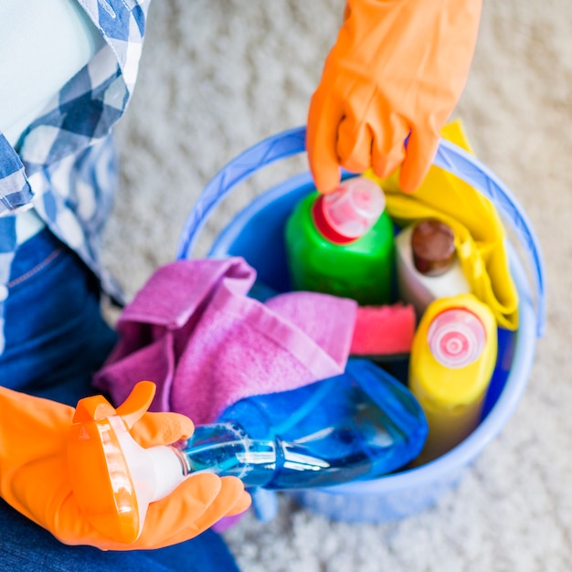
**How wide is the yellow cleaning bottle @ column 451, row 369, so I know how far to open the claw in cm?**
6 cm

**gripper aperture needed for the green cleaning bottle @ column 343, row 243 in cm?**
10 cm

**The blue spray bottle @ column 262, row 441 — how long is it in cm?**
27 cm

